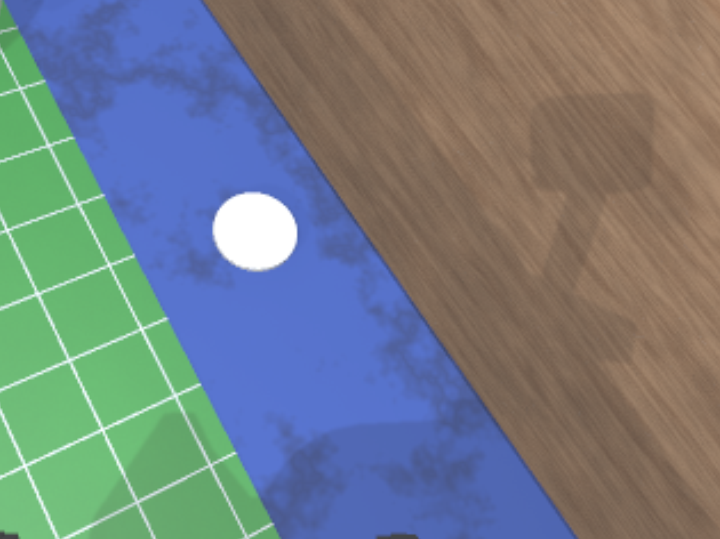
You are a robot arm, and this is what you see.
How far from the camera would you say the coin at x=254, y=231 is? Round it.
0.25 metres
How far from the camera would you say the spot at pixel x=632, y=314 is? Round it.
0.63 metres
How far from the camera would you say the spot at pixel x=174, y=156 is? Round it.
0.26 metres
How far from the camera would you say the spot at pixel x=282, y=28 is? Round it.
0.83 metres
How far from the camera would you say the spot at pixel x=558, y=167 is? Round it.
0.62 metres
